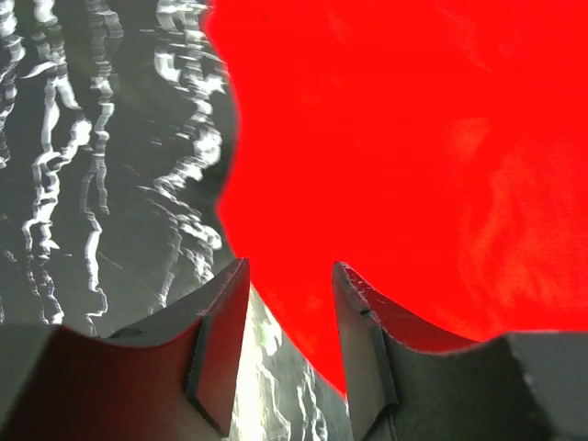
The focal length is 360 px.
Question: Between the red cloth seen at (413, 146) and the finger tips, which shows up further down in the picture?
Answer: the finger tips

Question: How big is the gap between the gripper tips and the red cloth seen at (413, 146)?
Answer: 175 millimeters

